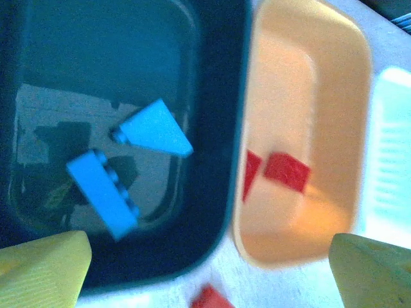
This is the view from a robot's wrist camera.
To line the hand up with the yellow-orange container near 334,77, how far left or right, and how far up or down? 14.6 centimetres to the right and 2.0 centimetres up.
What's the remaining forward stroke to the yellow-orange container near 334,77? 23.7 centimetres.
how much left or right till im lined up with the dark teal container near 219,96 0.8 centimetres to the right.
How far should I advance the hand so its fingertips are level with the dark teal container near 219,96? 13.9 centimetres.
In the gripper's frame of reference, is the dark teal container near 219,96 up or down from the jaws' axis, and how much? 2.1 centimetres up.
